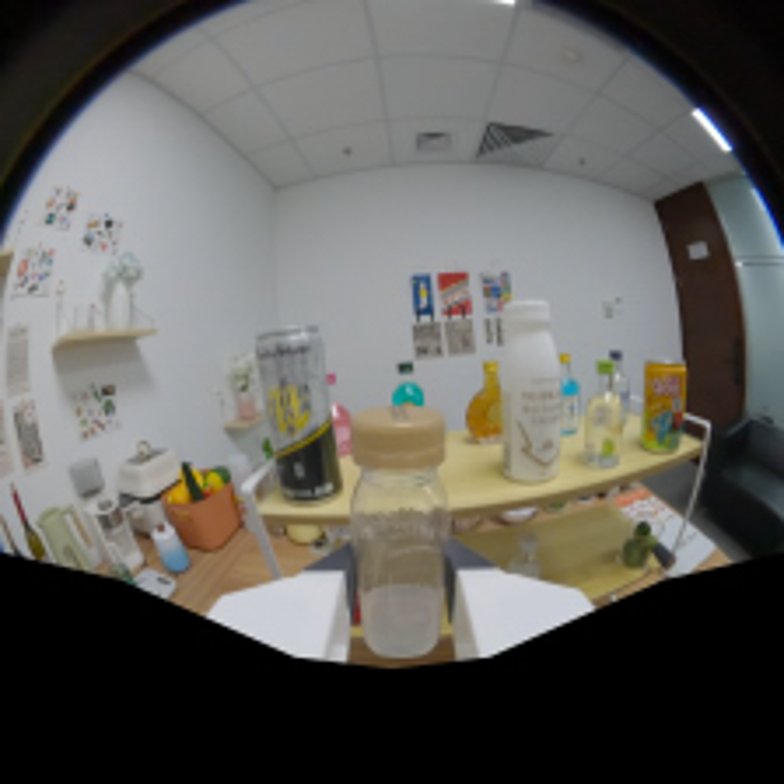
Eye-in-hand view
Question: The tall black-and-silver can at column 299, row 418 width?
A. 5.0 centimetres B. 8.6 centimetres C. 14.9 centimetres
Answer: A

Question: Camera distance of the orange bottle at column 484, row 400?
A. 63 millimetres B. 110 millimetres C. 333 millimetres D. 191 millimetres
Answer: C

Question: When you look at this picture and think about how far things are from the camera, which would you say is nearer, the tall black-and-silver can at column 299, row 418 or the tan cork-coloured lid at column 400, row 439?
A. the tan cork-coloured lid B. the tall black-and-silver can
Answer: A

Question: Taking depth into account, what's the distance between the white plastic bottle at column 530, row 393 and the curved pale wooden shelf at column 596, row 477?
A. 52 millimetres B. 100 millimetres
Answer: B

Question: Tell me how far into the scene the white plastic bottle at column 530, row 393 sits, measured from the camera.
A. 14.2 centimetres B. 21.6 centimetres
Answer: B

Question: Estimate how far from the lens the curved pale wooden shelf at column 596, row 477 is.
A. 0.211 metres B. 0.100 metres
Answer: A

